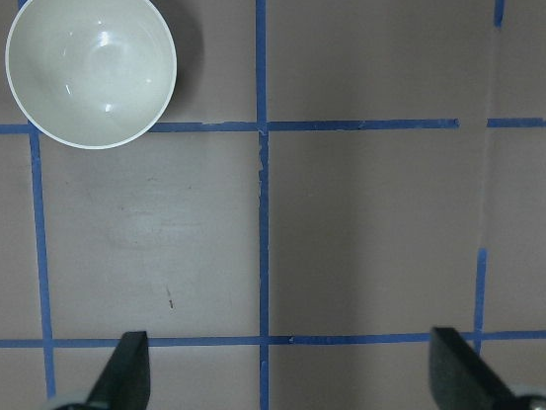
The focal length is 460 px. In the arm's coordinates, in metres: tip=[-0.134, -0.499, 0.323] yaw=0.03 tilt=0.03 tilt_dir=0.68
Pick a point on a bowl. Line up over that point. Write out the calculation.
Bowl: at (91, 61)
Spot straight below the gripper: (258, 198)
Offset right in the image ~ -0.169 m
Offset up in the image ~ 0.146 m
Image right, in the arm's axes = (cos(yaw), sin(yaw)) = (cos(0.03), sin(0.03)) = (1.000, 0.030)
Image up, in the arm's axes = (-sin(yaw), cos(yaw)) = (-0.030, 1.000)
Move = offset right * image right + offset up * image up = -0.169 * (1.000, 0.030) + 0.146 * (-0.030, 1.000) = (-0.173, 0.141) m
Target = tip + move = (-0.134, -0.499) + (-0.173, 0.141) = (-0.307, -0.358) m
Length of the move = sqrt((-0.173)**2 + 0.141**2) = 0.223 m
Lined up already (within 0.02 m)? 0.223 >= 0.02, so no
